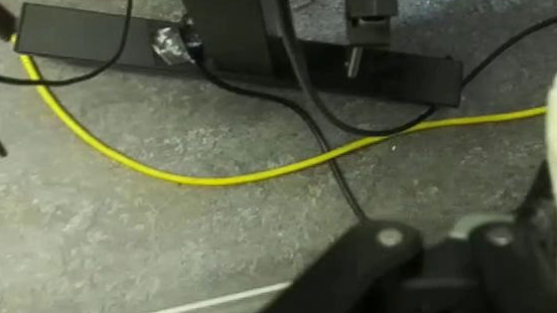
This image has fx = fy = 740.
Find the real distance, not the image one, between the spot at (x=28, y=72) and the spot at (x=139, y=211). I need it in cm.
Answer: 26.7cm
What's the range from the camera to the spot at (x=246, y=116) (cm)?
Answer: 115.7cm
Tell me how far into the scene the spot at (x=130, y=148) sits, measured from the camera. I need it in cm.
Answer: 116.4cm
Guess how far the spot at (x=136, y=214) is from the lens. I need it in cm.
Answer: 115.8cm
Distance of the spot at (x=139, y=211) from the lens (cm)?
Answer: 115.8cm
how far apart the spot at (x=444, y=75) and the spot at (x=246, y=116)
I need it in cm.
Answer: 30.9cm
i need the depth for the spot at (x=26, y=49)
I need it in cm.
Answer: 112.3cm
